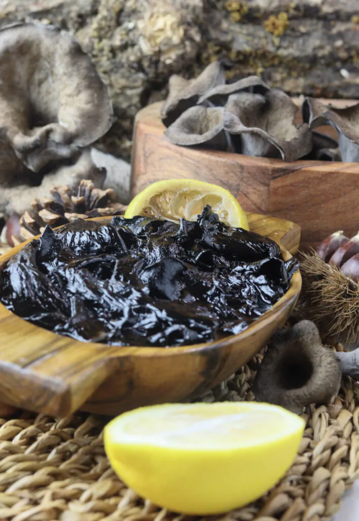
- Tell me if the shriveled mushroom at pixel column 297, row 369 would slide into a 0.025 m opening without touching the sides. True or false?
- False.
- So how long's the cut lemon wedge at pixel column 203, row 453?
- 0.066 m.
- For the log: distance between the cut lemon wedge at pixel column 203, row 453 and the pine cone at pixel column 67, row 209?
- 0.235 m.
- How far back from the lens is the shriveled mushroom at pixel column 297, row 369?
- 0.348 m.
